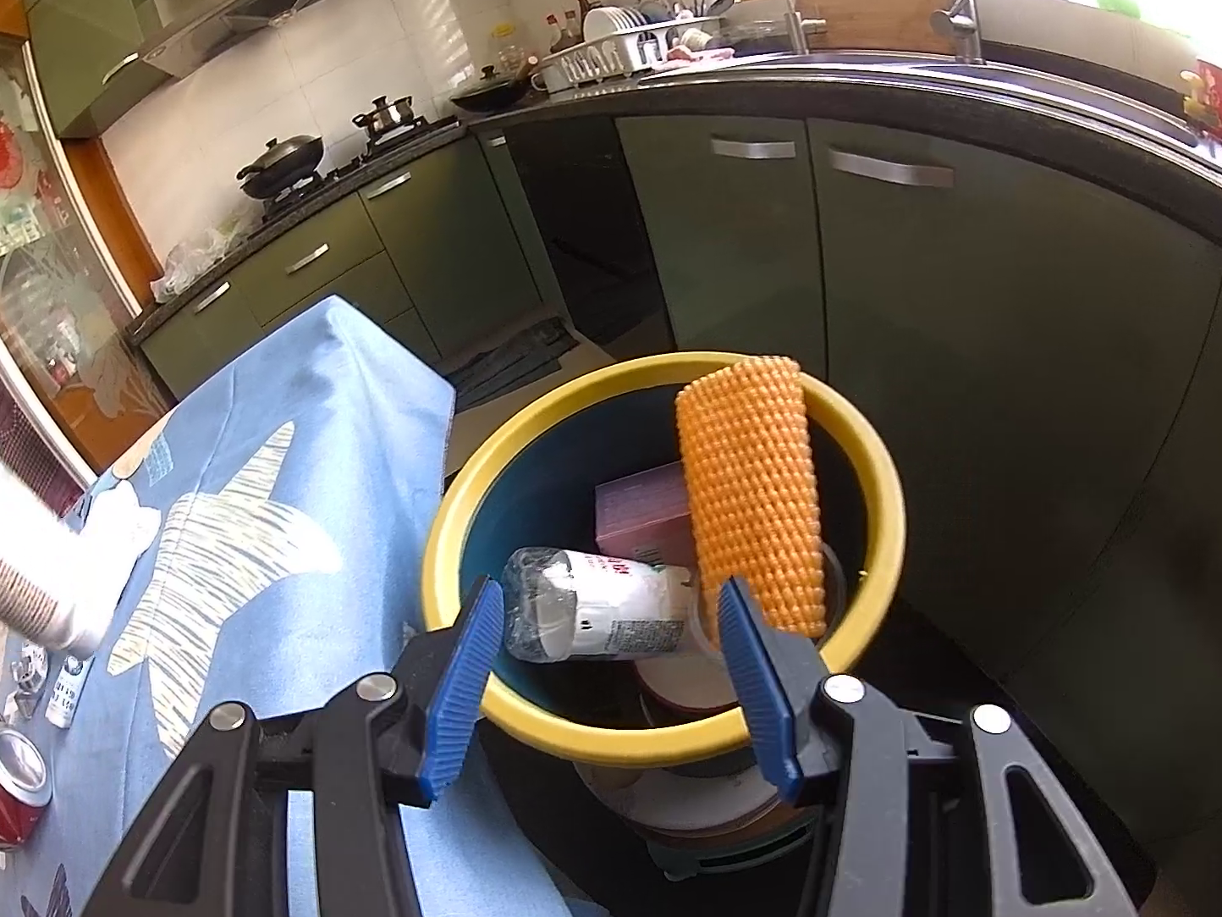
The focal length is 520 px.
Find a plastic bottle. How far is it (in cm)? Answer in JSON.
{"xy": [569, 603], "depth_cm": 24.0}
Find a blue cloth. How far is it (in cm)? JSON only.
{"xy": [292, 477], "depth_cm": 26.2}
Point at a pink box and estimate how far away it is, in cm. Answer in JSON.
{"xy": [640, 511], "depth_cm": 31.5}
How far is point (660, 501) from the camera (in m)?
0.316
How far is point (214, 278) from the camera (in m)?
1.152
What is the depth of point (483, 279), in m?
1.582
